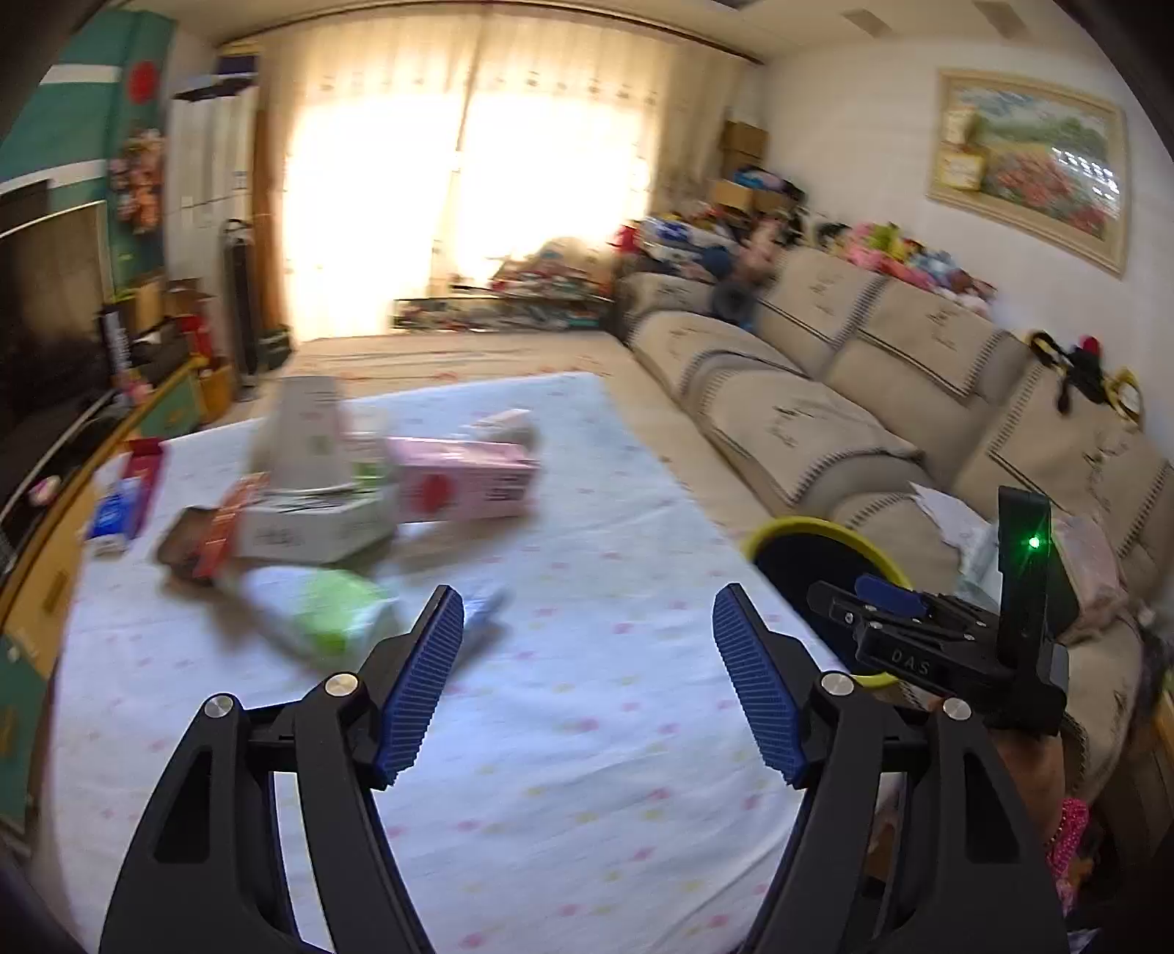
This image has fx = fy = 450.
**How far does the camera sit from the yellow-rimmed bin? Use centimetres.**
50.3

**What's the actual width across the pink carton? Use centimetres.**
6.3

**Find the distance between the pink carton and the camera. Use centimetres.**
31.8

